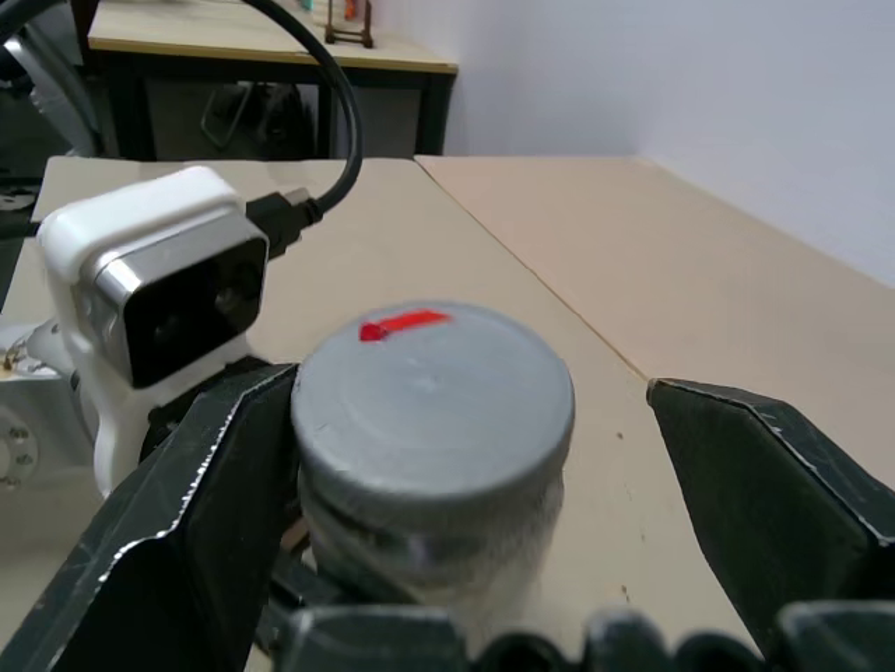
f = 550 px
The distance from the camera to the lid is 8.9 centimeters.
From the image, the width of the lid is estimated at 4.4 centimeters.
